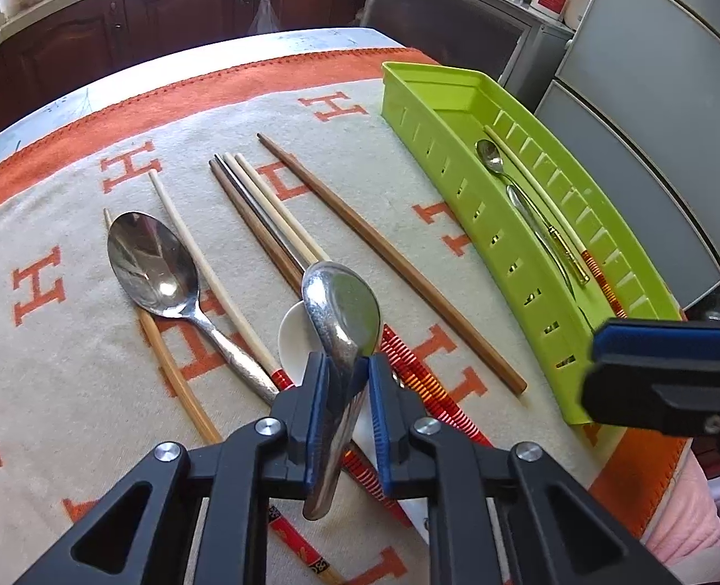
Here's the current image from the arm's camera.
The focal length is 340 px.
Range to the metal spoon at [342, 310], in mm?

137mm

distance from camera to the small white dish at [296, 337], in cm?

15.1cm

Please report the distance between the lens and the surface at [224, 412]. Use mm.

132mm

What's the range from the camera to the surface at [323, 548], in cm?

11.1cm

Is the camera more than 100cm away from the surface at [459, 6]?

no

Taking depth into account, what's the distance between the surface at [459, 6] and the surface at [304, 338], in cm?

86.5cm

